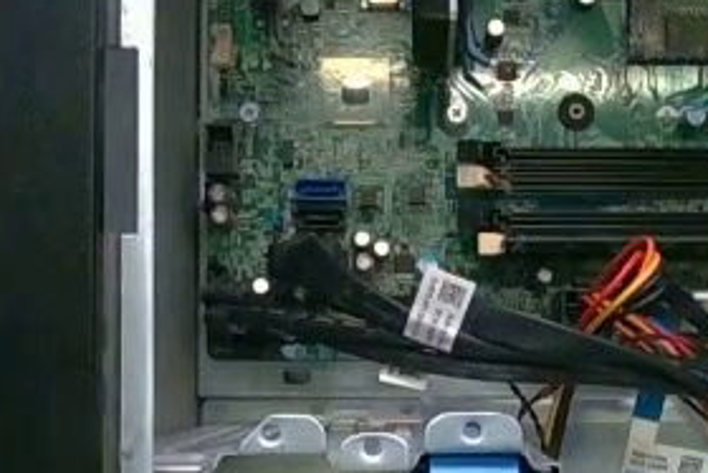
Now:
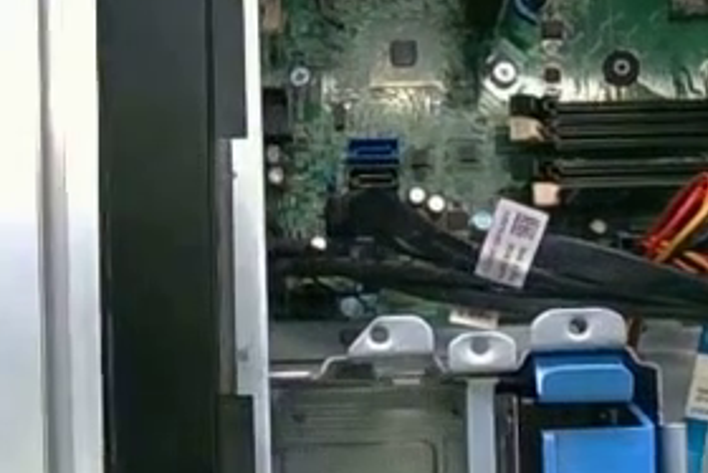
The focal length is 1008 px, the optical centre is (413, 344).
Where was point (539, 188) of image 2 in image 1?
[484, 238]
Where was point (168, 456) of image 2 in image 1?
out of view
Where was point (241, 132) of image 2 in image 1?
[132, 227]
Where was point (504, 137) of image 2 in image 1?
[452, 182]
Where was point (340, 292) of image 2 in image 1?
[277, 339]
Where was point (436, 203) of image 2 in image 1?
[381, 247]
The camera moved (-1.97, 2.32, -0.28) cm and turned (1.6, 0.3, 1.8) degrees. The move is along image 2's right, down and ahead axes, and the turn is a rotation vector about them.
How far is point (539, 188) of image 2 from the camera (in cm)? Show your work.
Same point in image 1: (484, 238)
Lens distortion: small
Corrected for the turn = (484, 238) rotated by (-1.6, -0.3, -1.8) degrees = (476, 264)
Shift in y = 264 - 188 = 76 px
Pixels from centre = 264 - 344 = -80 px
Depth = (focal length · move down - pixels from centre · move ahead) / shift = (1008 · 2.32 - (-80) · (-0.28)) / 76 = (2338.56 - 22.4) / 76 = 2316.16 / 76 = 30.5 cm
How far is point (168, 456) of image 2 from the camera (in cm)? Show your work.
Same point in image 1: out of view, so can't triangulate
Depth by eye ≈ 16.5 cm
